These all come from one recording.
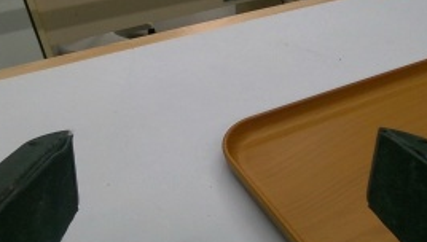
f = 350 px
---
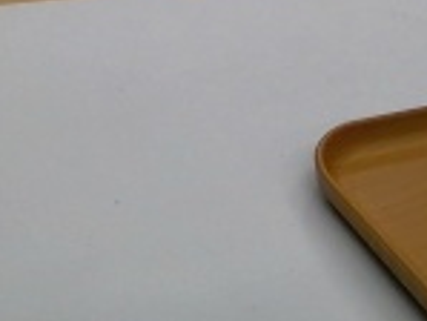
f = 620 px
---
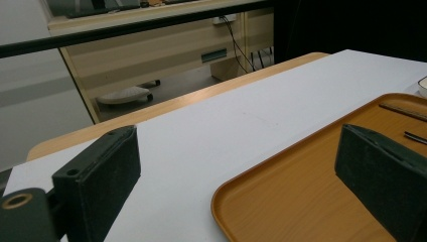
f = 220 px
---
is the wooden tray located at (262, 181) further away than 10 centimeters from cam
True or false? True.
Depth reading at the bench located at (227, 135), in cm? Approximately 33.2 centimeters.
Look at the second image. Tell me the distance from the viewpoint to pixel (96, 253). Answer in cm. Approximately 21.1 centimeters.
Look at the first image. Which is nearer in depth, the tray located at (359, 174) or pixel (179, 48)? The tray located at (359, 174).
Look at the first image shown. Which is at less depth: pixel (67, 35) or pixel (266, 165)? Pixel (266, 165).
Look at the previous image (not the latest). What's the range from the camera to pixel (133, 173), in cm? Approximately 24.9 centimeters.
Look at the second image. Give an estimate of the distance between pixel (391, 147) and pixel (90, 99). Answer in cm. Approximately 13.9 centimeters.
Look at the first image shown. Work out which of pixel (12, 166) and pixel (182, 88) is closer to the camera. Pixel (12, 166).
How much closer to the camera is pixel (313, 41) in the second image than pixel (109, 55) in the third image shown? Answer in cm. 85.3 centimeters.
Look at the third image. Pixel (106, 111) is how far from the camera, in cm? Approximately 177.2 centimeters.
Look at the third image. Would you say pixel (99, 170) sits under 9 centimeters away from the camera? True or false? True.
